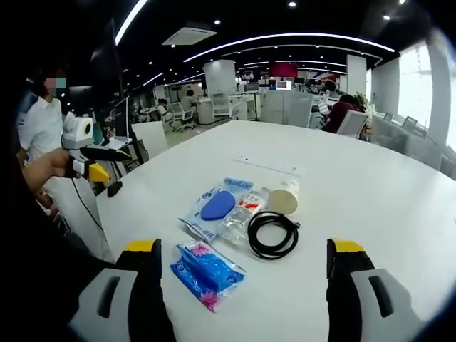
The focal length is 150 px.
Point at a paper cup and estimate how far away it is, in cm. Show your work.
Position in the image: (282, 197)
Opposite edges: (269, 195), (298, 197)
Size in pixels = sqrt((298 - 269)**2 + (197 - 195)**2) = 29 px
Real size ~ 7.2 cm
Distance from the camera = focal length * real size / size in pixels = 150 * 7.2 / 29 = 37.2 cm
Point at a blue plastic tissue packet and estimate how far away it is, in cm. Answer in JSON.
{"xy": [203, 220], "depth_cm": 37.9}
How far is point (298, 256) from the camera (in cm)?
26.6
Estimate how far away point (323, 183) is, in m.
0.458
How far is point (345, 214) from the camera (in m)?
0.336
